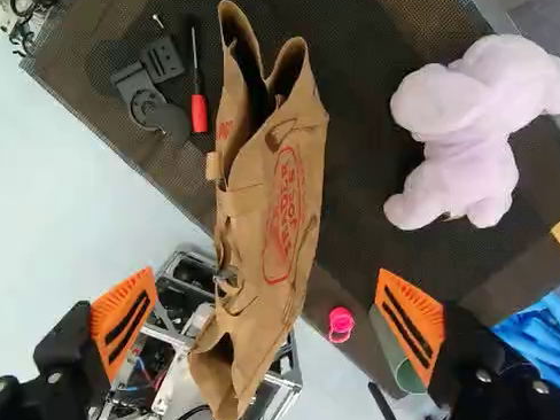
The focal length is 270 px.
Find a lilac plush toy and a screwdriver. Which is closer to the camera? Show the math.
Lilac plush toy: pixel (464, 107), depth ~ 34.7 cm
Screwdriver: pixel (199, 111), depth ~ 48.5 cm
Comparison: 34.7 < 48.5
Answer: lilac plush toy
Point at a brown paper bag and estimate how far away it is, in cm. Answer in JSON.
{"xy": [267, 161], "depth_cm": 27.2}
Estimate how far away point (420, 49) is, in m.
0.473
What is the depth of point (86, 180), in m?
1.200
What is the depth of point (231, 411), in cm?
30.7
